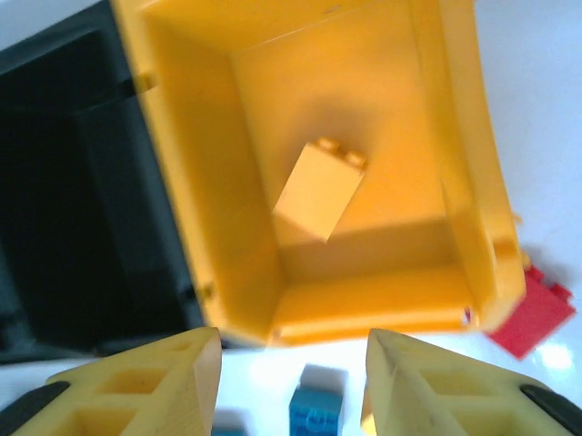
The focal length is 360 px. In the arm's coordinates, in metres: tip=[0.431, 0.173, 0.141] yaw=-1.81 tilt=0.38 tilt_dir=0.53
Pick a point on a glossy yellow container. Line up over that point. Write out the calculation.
Glossy yellow container: at (247, 81)
Going straight down, the gripper lands at: (349, 237)
Offset right in the picture: about -0.061 m
Offset up in the picture: about 0.088 m
Picture right, in the arm's axes = (cos(yaw), sin(yaw)) = (cos(-1.81), sin(-1.81)) = (-0.237, -0.972)
Picture up, in the arm's axes = (-sin(yaw), cos(yaw)) = (0.972, -0.237)
Move = offset right * picture right + offset up * picture up = -0.061 * (-0.237, -0.972) + 0.088 * (0.972, -0.237) = (0.100, 0.038) m
New position = tip + move = (0.431, 0.173) + (0.100, 0.038) = (0.531, 0.211) m
Length of the move = sqrt(0.100^2 + 0.038^2) = 0.107 m
Lined up to begin with (within 0.02 m)? 0.107 >= 0.02, so no
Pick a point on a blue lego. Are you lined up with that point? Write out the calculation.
Blue lego: at (314, 408)
Going straight down, the gripper lands at: (349, 237)
Offset right in the picture: about -0.016 m
Offset up in the picture: about -0.108 m
Picture right, in the arm's axes = (cos(yaw), sin(yaw)) = (cos(-1.81), sin(-1.81)) = (-0.237, -0.972)
Picture up, in the arm's axes = (-sin(yaw), cos(yaw)) = (0.972, -0.237)
Move = offset right * picture right + offset up * picture up = -0.016 * (-0.237, -0.972) + (-0.108) * (0.972, -0.237) = (-0.101, 0.041) m
New position = tip + move = (0.431, 0.173) + (-0.101, 0.041) = (0.330, 0.214) m
Length of the move = sqrt((-0.101)^2 + 0.041^2) = 0.109 m
Lined up (within 0.02 m)? 0.109 >= 0.02, so no
